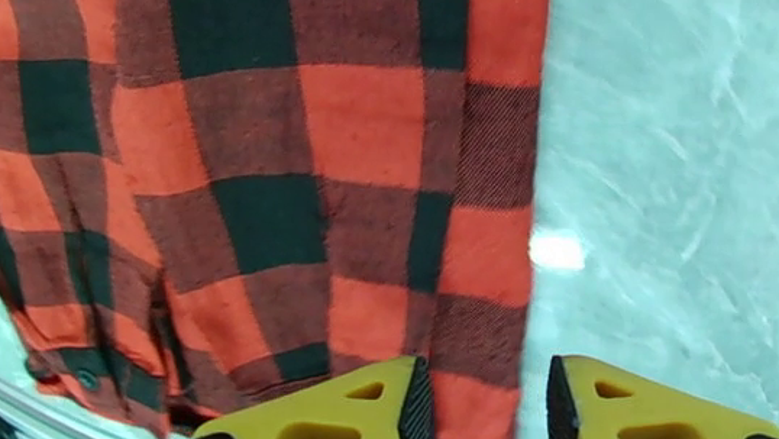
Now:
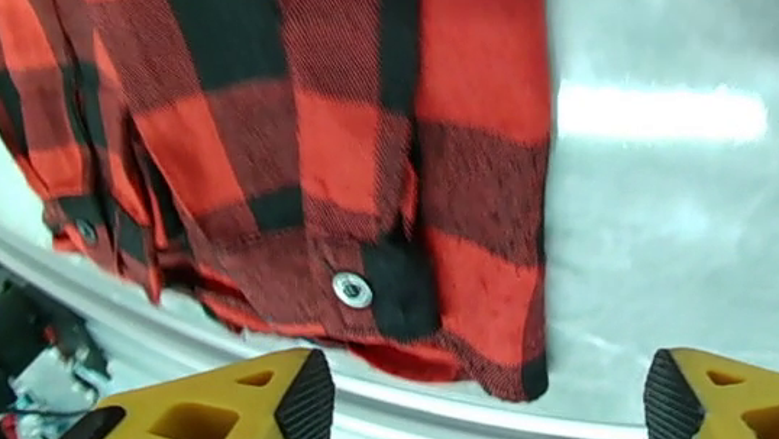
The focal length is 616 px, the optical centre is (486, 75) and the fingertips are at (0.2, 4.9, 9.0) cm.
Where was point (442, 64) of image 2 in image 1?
[458, 258]
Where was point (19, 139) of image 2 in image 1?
[14, 294]
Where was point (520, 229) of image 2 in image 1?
[510, 364]
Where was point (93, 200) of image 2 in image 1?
[97, 353]
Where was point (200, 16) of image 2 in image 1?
[245, 215]
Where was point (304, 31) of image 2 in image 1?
[346, 233]
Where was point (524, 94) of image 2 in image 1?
[518, 280]
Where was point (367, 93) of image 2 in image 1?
[400, 282]
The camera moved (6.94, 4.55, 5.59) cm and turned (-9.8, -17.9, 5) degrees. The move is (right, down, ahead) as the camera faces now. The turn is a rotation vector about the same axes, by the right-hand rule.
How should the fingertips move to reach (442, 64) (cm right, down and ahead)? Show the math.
Match in image 1: (458, 258)
Lens distortion: small
Without the rotation = (458, 258) rotated by (9.8, 17.9, -5) degrees = (664, 145)
Shift in x = 664 − 442 = 222 px
Pixels from centre = 664 − 486 = 178 px
Depth = (focal length × move right − pixels from centre × move ahead) ÷ shift = (616 × 6.94 − 178 × 5.59) ÷ 222 = (4275.04 − 995.02) ÷ 222 = 3280.02 ÷ 222 = 14.8 cm
Right of the camera = (x − centre x) × depth ÷ focal length = (442 − 486) × 14.8 ÷ 616 = -1.1 cm
Down from the camera = (y − centre y) × depth ÷ focal length = (64 − 75) × 14.8 ÷ 616 = -0.3 cm
Offset = (right, down, depth) − fingertips = (-1.1, -0.3, 14.8) − (0.2, 4.9, 9.0) = (-1.3, -5.2, 5.8) cm
Would closing now pinch that exact spot? no
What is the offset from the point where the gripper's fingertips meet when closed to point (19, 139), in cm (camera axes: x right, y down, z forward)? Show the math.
Match in image 1: (14, 294)
Lens distortion: small
Without the rotation = (14, 294) rotated by (9.8, 17.9, -5) degrees = (292, 182)
Shift in x = 292 − 19 = 273 px
Pixels from centre = 292 − 486 = -194 px
Depth = (focal length × move right − pixels from centre × move ahead) ÷ shift = (616 × 6.94 − (-194) × 5.59) ÷ 273 = (4275.04 − (-1084.46)) ÷ 273 = 5359.5 ÷ 273 = 19.6 cm
Right of the camera ≈ -19.6 cm
Down from the camera ≈ 2.7 cm
Offset = (right, down, depth) − fingertips = (-19.6, 2.7, 19.6) − (0.2, 4.9, 9.0) = (-19.8, -2.2, 10.6) cm
Would closing now pinch that exact spot? no
